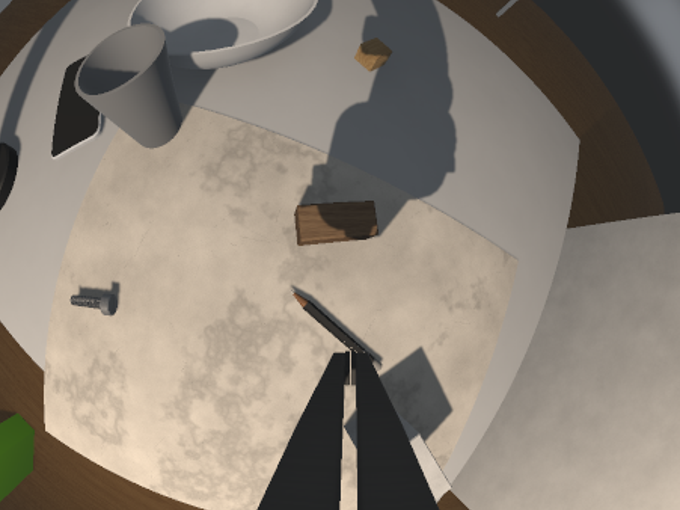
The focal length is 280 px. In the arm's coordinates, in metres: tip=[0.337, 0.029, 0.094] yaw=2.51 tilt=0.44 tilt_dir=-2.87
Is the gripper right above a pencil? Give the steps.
Pencil: at (333, 328)
Where the gripper would land: (318, 328)
Offset right in the picture ≈ 0.011 m
Offset up in the picture ≈ 0.002 m
Picture right, in the arm's axes = (cos(yaw), sin(yaw)) = (cos(2.51), sin(2.51)) = (-0.807, 0.590)
Picture up, in the arm's axes = (-sin(yaw), cos(yaw)) = (-0.590, -0.807)
Move = offset right × picture right + offset up × picture up = 0.011 × (-0.807, 0.590) + 0.002 × (-0.590, -0.807) = (-0.010, 0.005) m
Goal = tip + move = (0.337, 0.029) + (-0.010, 0.005) = (0.327, 0.034) m
Length of the move = √((-0.010)² + 0.005²) = 0.011 m
Lined up (within 0.02 m)? 0.011 < 0.02, so yes
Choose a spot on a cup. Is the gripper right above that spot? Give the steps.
Cup: at (140, 95)
Where the gripper would land: (318, 328)
Offset right in the picture ≈ -0.142 m
Offset up in the picture ≈ 0.164 m
Picture right, in the arm's axes = (cos(yaw), sin(yaw)) = (cos(2.51), sin(2.51)) = (-0.807, 0.590)
Picture up, in the arm's axes = (-sin(yaw), cos(yaw)) = (-0.590, -0.807)
Move = offset right × picture right + offset up × picture up = -0.142 × (-0.807, 0.590) + 0.164 × (-0.590, -0.807) = (0.018, -0.216) m
Goal = tip + move = (0.337, 0.029) + (0.018, -0.216) = (0.355, -0.187) m
Length of the move = √(0.018² + (-0.216)²) = 0.217 m
Lined up (within 0.02 m)? 0.217 ≥ 0.02, so no
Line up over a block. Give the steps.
Block: at (335, 222)
Where the gripper would land: (318, 328)
Offset right in the picture ≈ 0.007 m
Offset up in the picture ≈ 0.087 m
Picture right, in the arm's axes = (cos(yaw), sin(yaw)) = (cos(2.51), sin(2.51)) = (-0.807, 0.590)
Picture up, in the arm's axes = (-sin(yaw), cos(yaw)) = (-0.590, -0.807)
Move = offset right × picture right + offset up × picture up = 0.007 × (-0.807, 0.590) + 0.087 × (-0.590, -0.807) = (-0.057, -0.066) m
Goal = tip + move = (0.337, 0.029) + (-0.057, -0.066) = (0.280, -0.037) m
Length of the move = √((-0.057)² + (-0.066)²) = 0.087 m
Lined up before moving (within 0.02 m)? 0.087 ≥ 0.02, so no
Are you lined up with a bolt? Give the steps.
Bolt: at (104, 304)
Where the gripper would land: (318, 328)
Offset right in the picture ≈ -0.190 m
Offset up in the picture ≈ 0.021 m
Picture right, in the arm's axes = (cos(yaw), sin(yaw)) = (cos(2.51), sin(2.51)) = (-0.807, 0.590)
Picture up, in the arm's axes = (-sin(yaw), cos(yaw)) = (-0.590, -0.807)
Move = offset right × picture right + offset up × picture up = -0.190 × (-0.807, 0.590) + 0.021 × (-0.590, -0.807) = (0.141, -0.129) m
Goal = tip + move = (0.337, 0.029) + (0.141, -0.129) = (0.478, -0.100) m
Length of the move = √(0.141² + (-0.129)²) = 0.191 m
Lined up (within 0.02 m)? 0.191 ≥ 0.02, so no
